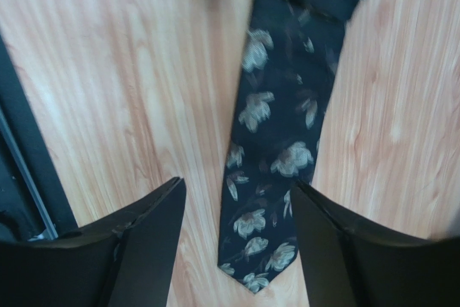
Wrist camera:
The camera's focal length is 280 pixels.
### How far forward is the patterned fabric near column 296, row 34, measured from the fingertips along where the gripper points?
11.3 centimeters.

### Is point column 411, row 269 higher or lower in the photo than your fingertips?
Lower.

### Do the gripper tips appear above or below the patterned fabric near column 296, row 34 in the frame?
Below.

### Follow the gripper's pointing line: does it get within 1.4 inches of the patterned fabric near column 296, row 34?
No.

